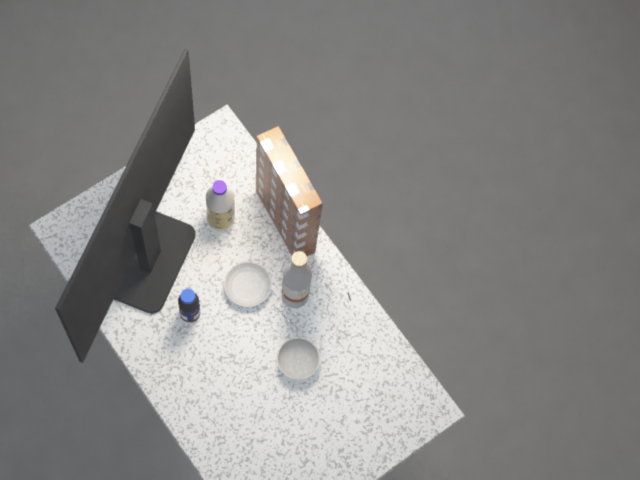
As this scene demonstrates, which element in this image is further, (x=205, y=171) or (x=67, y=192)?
(x=67, y=192)

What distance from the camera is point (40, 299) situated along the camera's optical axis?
3.419 m

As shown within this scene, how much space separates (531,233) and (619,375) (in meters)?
0.466

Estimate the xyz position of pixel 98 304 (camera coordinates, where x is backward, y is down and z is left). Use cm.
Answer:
(-247.2, 12.7, 43.6)

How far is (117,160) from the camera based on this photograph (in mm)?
3579

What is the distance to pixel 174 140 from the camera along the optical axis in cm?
257.5

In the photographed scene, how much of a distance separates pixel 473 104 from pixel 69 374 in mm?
1402

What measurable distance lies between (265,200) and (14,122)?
1.172 m

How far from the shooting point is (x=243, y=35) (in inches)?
147.52

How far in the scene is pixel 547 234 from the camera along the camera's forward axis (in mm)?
3572

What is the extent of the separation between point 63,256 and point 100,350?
70.8cm

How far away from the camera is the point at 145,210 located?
2.469 meters

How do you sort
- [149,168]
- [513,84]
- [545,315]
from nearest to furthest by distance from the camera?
1. [149,168]
2. [545,315]
3. [513,84]

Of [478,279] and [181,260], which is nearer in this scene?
[181,260]

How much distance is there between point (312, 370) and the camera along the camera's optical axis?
2.645 m

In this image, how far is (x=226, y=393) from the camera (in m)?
2.633

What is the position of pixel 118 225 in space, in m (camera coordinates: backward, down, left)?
(-2.389, -0.028, 0.384)
